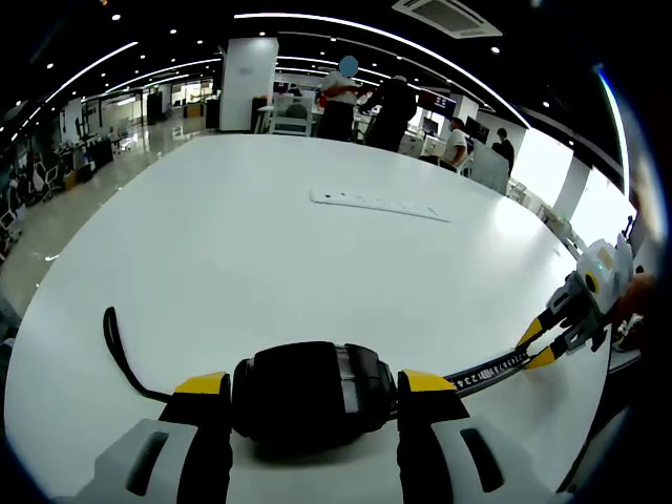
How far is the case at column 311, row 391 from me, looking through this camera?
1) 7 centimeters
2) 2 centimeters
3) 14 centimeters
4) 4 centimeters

1)

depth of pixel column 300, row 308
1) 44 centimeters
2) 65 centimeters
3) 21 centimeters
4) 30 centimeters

3)

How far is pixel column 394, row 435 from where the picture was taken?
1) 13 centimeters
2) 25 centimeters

1)

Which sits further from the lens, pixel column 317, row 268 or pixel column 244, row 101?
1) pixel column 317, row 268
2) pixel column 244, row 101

2)

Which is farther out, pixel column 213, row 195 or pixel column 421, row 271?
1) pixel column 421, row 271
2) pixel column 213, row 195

2)

